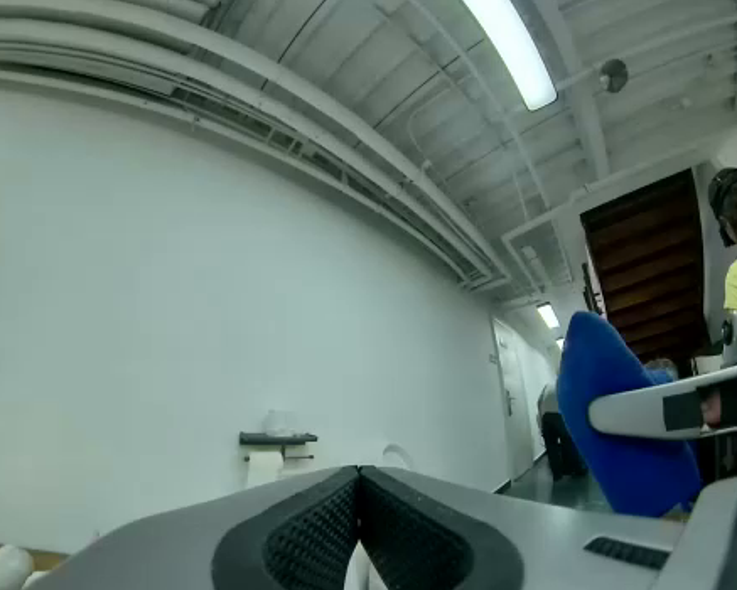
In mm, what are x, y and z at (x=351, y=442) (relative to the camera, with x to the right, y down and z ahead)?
(-81, 745, 1141)

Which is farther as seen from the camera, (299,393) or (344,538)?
(299,393)

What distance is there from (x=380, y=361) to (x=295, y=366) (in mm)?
589

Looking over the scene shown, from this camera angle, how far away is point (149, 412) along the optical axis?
0.633 m

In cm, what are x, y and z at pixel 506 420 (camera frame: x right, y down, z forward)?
(171.4, 145.9, 263.6)

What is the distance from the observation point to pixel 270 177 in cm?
154.1

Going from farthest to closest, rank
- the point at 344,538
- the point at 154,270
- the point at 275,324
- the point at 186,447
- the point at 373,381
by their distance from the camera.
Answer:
the point at 373,381
the point at 275,324
the point at 154,270
the point at 186,447
the point at 344,538

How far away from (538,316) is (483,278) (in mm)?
2466

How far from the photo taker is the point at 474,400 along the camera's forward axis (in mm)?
2235

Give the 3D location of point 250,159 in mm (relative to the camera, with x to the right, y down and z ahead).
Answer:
(-731, -895, 1491)

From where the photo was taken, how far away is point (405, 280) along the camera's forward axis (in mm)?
2141

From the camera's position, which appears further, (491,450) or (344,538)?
(491,450)

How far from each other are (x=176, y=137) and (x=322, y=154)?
35.70 inches

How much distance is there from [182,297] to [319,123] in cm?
137.5

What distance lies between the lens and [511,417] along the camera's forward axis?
2.777 meters

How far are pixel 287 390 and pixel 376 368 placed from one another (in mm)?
610

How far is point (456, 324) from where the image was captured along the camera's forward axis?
8.292 feet

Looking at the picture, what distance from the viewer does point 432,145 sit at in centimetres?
192.6

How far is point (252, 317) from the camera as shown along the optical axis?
1078 mm

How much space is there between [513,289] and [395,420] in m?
3.043

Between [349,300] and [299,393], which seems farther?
[349,300]

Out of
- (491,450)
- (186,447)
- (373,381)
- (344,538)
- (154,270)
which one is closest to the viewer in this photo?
(344,538)

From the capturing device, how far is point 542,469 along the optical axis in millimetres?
2590
